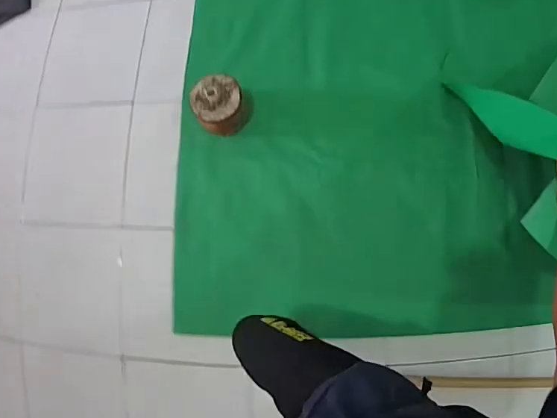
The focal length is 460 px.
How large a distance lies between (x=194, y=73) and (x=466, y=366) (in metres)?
1.17

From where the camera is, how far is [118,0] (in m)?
1.46

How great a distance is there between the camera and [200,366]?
124.3 cm

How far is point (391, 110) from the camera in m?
1.32

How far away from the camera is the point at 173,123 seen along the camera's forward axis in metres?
1.38

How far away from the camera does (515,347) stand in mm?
1193

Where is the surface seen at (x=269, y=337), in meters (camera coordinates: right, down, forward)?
(-0.018, 0.209, 0.730)

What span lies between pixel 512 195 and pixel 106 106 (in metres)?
1.33

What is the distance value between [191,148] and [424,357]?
35.47 inches

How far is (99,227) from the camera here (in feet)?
4.41

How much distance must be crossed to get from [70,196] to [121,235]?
0.22 metres

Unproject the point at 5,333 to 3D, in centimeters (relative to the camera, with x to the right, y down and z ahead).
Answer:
(-96.8, 44.1, 136.0)

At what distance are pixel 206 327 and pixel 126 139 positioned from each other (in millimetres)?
615

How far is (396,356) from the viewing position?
1177 mm

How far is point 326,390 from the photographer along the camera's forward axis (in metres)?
0.54

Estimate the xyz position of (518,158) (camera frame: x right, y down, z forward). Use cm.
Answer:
(77.1, -16.0, 133.0)

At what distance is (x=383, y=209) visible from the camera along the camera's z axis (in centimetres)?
126.8
